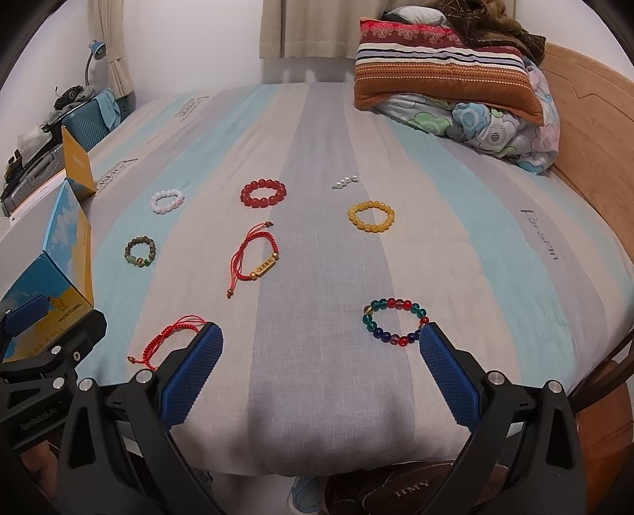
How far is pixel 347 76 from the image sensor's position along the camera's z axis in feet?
3.207

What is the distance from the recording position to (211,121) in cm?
68.4

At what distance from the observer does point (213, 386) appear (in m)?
0.184

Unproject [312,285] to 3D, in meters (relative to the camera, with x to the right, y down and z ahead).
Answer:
(-0.013, 0.030, 0.267)

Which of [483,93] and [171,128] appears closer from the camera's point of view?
[483,93]

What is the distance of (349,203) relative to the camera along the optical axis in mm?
367

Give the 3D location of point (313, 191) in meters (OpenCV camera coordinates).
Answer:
(-0.017, -0.107, 0.385)

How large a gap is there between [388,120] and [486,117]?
34.2 cm

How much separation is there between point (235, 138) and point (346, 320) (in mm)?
557

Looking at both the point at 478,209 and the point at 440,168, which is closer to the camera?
the point at 478,209

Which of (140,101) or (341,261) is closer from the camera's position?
(341,261)

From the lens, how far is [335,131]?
0.605 m

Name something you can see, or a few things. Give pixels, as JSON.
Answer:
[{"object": "multicoloured bead bracelet", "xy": [396, 319]}]

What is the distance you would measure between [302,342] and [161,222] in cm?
29.2

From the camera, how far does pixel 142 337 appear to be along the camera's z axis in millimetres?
204

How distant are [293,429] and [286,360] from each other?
6.5cm

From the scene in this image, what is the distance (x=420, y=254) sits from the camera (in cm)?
30.4

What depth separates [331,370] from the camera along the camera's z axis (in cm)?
20.7
